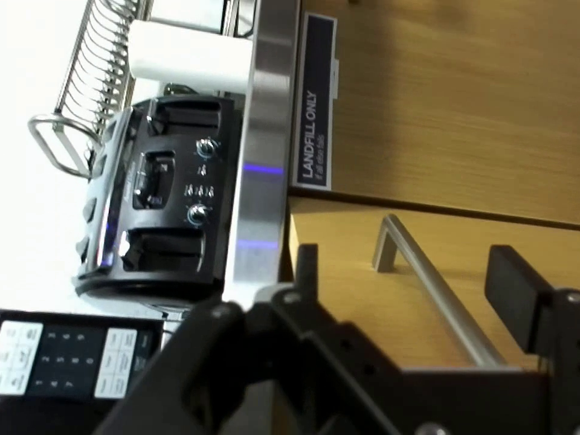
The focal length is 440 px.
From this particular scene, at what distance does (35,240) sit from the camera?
0.963 metres

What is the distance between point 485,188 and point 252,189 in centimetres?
21.9

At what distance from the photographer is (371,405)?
0.074 metres

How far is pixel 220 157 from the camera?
0.588 metres

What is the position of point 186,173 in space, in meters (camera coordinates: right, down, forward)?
(-0.131, -0.056, 0.574)

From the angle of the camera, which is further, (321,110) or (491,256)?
(321,110)

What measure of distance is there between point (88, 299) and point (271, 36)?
42.0 centimetres

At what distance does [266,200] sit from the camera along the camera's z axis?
1.100ft

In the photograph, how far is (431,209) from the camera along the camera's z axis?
38.5 cm

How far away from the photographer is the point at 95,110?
98.9 cm

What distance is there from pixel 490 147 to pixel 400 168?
100 millimetres

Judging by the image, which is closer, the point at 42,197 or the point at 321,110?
the point at 321,110

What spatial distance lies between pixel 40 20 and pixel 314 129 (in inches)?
42.33

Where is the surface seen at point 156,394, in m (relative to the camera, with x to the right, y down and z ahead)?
(-0.026, 0.034, 0.088)

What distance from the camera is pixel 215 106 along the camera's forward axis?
62.4 centimetres

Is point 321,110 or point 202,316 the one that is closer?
point 202,316

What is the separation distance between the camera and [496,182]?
40.5 centimetres

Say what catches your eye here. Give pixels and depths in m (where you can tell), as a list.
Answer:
- label (316,99): 0.402 m
- slim silver handle (437,284)
